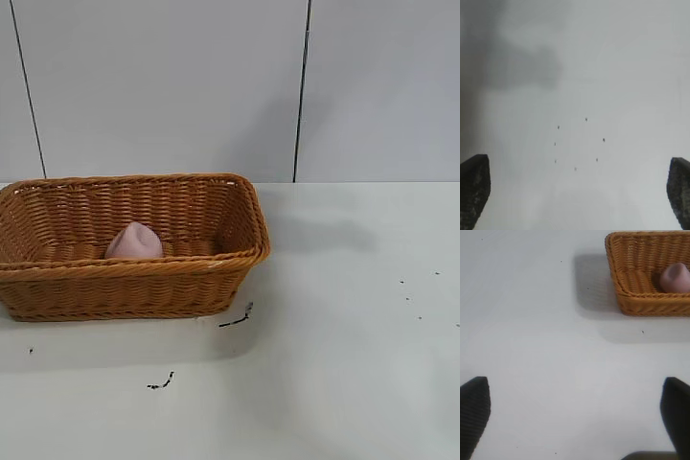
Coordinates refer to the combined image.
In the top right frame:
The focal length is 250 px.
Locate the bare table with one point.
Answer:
[626, 72]

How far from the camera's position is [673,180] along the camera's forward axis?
0.117 metres

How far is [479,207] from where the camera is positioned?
112 millimetres

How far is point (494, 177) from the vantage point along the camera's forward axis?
34.9cm

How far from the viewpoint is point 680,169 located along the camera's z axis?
0.109 m

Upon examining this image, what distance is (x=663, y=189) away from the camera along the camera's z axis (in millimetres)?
354

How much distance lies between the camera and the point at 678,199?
0.366 feet
